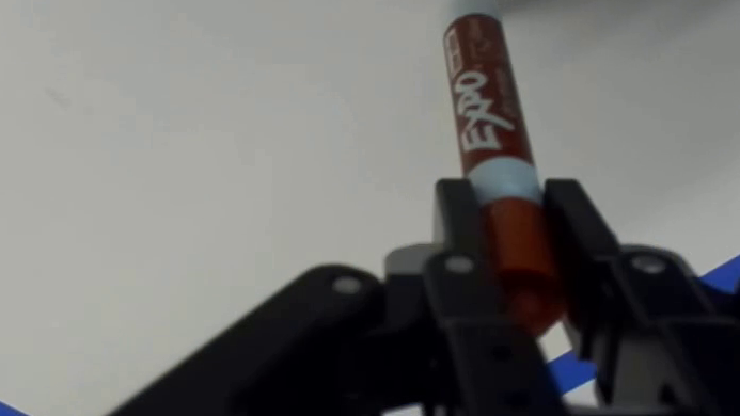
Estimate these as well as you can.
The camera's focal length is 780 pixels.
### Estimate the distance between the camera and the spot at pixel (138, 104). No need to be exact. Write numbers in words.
Twenty-seven centimetres

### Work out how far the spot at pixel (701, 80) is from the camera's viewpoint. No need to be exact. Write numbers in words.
Twenty-six centimetres

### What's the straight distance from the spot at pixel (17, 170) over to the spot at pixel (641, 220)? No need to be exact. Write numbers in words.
Twenty-four centimetres

